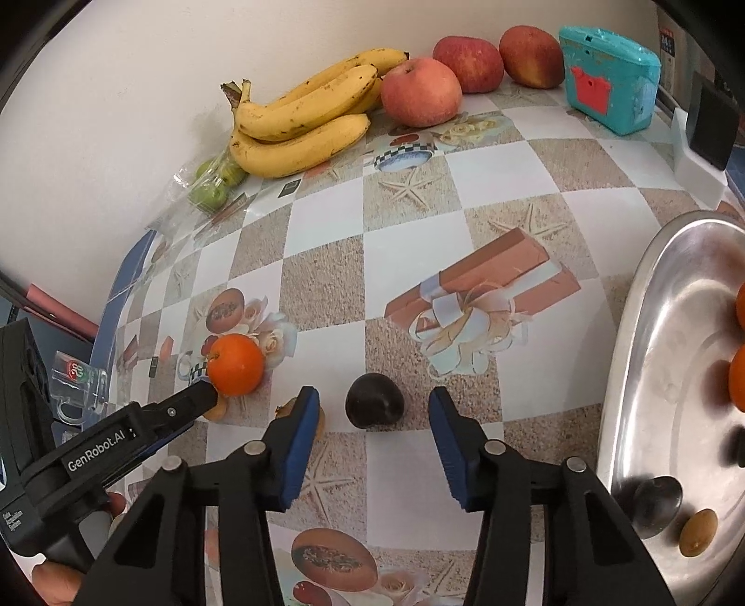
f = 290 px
If the picture were mirrored horizontally, on which side of the dark plum would the orange near 235,358 show up, right or left?
[1] right [2] left
-> 1
Which arrow key, right or left, moves a cursor on this image from the dark plum toward the orange near 235,358?
[1] right [2] left
-> 2
